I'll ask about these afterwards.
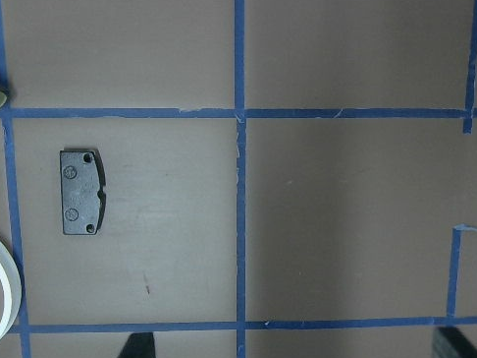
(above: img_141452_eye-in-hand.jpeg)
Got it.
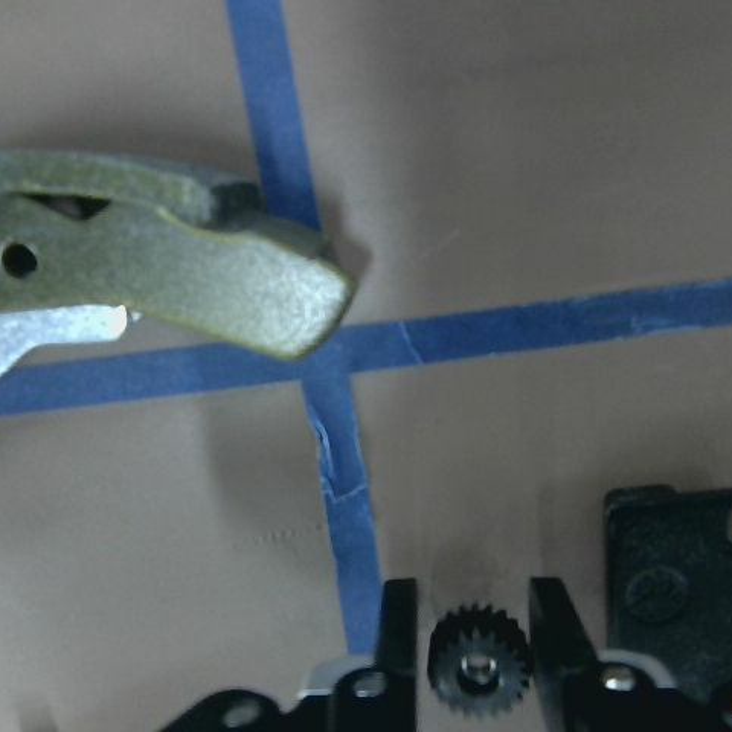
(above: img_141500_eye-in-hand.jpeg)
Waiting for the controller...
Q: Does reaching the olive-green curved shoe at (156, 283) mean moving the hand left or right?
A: left
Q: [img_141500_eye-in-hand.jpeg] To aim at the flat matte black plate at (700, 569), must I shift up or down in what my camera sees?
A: up
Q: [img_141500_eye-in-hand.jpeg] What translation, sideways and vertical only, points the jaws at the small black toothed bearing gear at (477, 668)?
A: 0.0 cm to the right, 0.5 cm down
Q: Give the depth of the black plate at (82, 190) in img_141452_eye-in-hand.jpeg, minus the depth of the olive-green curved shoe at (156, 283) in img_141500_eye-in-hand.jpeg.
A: 35.2 cm
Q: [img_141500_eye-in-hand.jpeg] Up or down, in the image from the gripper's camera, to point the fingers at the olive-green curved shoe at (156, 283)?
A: up
